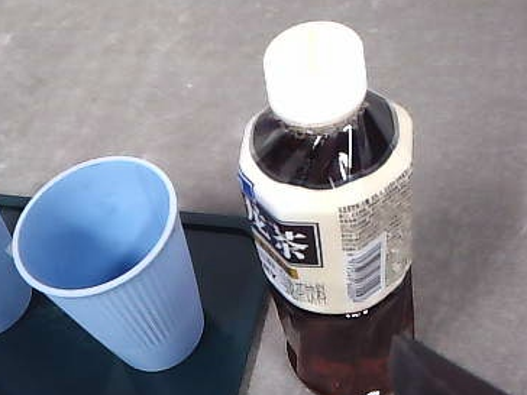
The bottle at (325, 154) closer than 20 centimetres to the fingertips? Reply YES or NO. YES
